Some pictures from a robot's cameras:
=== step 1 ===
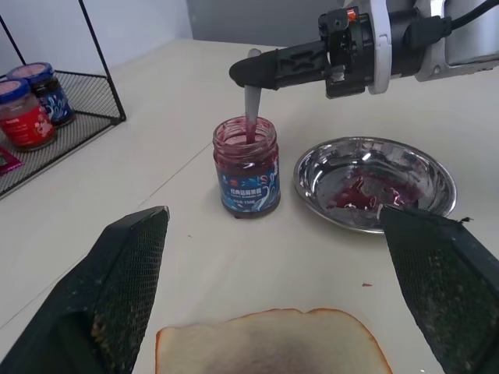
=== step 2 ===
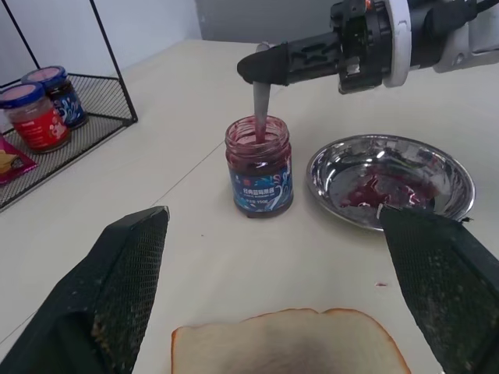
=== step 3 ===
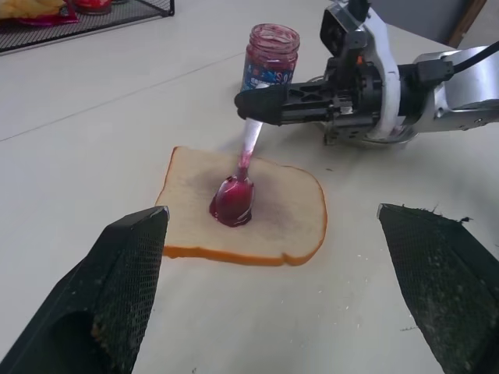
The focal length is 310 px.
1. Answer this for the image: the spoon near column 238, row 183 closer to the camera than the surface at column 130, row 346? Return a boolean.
False
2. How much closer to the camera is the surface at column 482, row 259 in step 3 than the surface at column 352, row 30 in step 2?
13.1 cm
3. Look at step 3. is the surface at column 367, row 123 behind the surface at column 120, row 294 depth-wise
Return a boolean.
True
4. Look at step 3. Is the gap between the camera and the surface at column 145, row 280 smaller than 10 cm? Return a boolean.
True
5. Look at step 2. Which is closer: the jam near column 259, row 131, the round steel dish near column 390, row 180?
The jam
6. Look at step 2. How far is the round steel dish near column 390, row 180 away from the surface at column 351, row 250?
9.4 cm
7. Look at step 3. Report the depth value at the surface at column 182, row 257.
21.1 cm
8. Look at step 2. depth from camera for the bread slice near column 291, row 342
18.7 cm
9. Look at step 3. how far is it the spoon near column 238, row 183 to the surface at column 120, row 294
15.5 cm
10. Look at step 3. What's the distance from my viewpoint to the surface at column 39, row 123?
28.8 cm
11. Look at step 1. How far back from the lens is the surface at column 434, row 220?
7.6 cm
